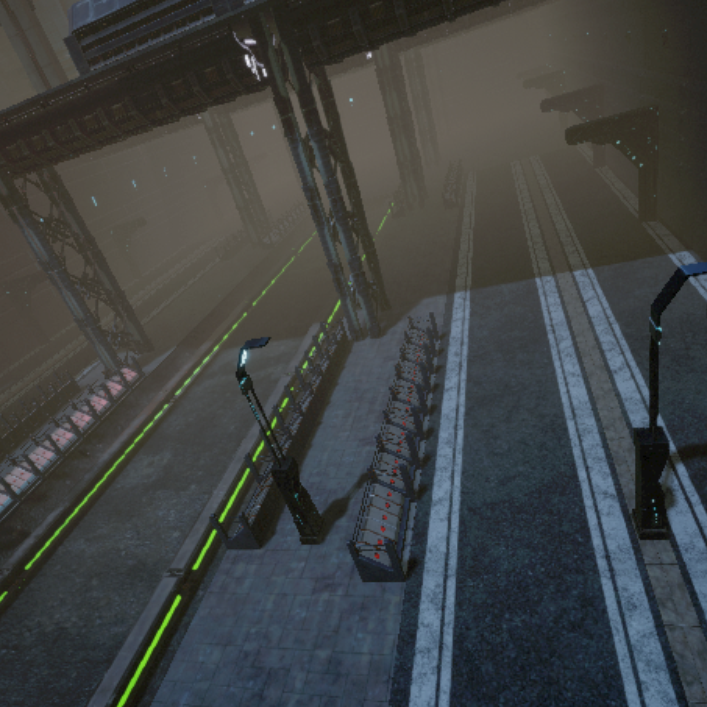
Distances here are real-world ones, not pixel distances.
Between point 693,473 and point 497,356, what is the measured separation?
741 centimetres

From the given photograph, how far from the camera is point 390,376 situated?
60.3 ft

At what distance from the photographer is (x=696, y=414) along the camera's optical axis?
12.6 meters

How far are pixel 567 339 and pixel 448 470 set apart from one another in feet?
23.5

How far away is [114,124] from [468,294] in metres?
15.7

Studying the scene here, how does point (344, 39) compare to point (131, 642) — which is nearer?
point (131, 642)

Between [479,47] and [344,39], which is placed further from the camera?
[479,47]

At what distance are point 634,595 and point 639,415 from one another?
541 centimetres

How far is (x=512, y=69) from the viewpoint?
65459mm

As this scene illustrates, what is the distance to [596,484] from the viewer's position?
1155 centimetres

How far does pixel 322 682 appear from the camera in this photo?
365 inches

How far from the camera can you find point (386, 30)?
1579 centimetres

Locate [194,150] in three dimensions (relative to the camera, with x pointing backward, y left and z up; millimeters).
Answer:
(-58941, 18436, 23291)

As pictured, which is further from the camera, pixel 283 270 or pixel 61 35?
pixel 61 35

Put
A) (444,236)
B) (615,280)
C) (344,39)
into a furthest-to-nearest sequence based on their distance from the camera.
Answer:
(444,236), (615,280), (344,39)

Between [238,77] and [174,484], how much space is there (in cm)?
1443

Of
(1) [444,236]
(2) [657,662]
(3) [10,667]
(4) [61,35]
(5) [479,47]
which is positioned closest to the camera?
(2) [657,662]

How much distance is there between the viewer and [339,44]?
1618cm

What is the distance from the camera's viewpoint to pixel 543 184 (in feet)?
113

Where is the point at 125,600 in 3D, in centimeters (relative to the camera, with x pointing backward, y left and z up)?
(-1397, 655, -712)

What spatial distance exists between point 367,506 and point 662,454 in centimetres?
632

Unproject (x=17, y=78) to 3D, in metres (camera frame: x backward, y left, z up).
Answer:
(-56.20, 36.88, 29.99)

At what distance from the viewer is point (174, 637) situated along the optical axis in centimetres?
1233
